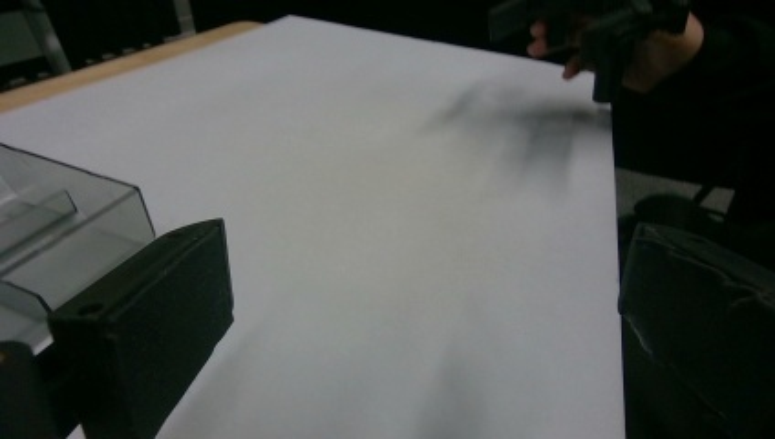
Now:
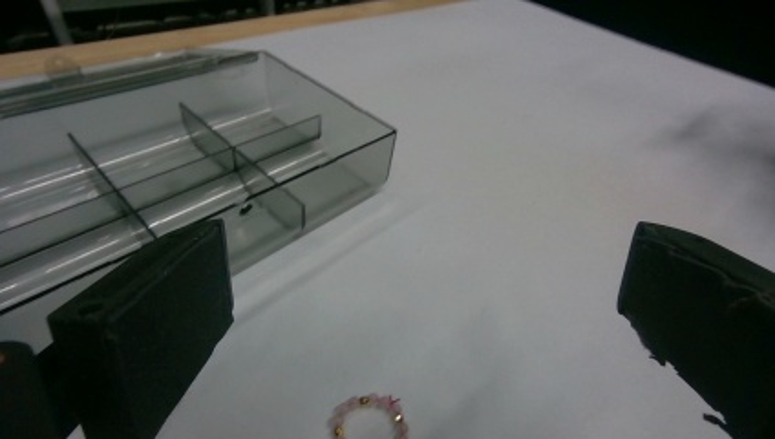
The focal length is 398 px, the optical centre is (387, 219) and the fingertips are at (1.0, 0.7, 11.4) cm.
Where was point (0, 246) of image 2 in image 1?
out of view
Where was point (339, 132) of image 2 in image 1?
[92, 201]
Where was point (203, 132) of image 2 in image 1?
out of view
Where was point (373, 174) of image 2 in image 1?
[137, 232]
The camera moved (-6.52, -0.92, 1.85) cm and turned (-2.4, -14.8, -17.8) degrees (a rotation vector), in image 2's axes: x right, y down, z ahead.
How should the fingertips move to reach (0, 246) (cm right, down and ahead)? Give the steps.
Match in image 1: out of view, so can't triangulate
Estimated depth ≈ 16.0 cm
Right of the camera = (x - centre x) · depth / focal length = (0 - 387) · 16.0 / 398 = -15.6 cm
Down from the camera = (y - centre y) · depth / focal length = (246 - 219) · 16.0 / 398 = 1.1 cm
From the fingertips = (right, down, depth) - fingertips = (-15.6, 1.1, 16.0) - (1.0, 0.7, 11.4) = (-16.6, 0.4, 4.6) cm
If I closed now, would that point be between the fingertips? no
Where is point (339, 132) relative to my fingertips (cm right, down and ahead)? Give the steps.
Match in image 1: (92, 201)
Lens distortion: small
Corrected for the turn = (92, 201) rotated by (2.4, 14.8, 17.8) degrees = (244, 124)
Disparity in x = 244 - 339 = -95 px
Pixels from centre = 244 - 387 = -143 px
Depth = (focal length · move right - pixels from centre · move ahead) / disparity = (398 · (-6.52) - (-143) · 1.85) / (-95) = (-2594.96 - (-264.55)) / (-95) = -2330.41 / (-95) = 24.5 cm
Right of the camera = (x - centre x) · depth / focal length = (339 - 387) · 24.5 / 398 = -3.0 cm
Down from the camera = (y - centre y) · depth / focal length = (132 - 219) · 24.5 / 398 = -5.4 cm
From the fingertips = (right, down, depth) - fingertips = (-3.0, -5.4, 24.5) - (1.0, 0.7, 11.4) = (-4.0, -6.1, 13.1) cm
If I closed now, would that point be between the fingertips? no
